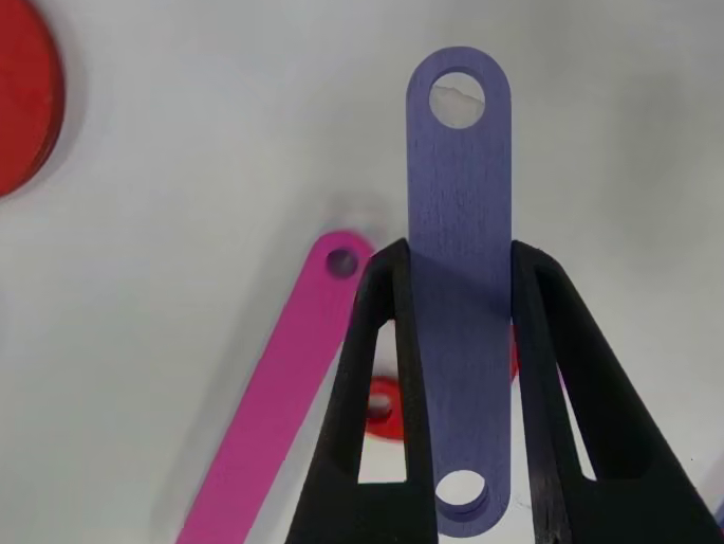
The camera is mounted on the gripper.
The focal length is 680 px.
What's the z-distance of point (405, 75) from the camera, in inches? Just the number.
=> 8.0
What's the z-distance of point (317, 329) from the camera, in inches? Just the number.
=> 8.1
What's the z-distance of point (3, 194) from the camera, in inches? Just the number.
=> 8.2
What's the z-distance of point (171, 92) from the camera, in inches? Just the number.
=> 8.1
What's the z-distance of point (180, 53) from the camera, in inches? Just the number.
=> 8.0
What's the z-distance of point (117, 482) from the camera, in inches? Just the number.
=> 9.0
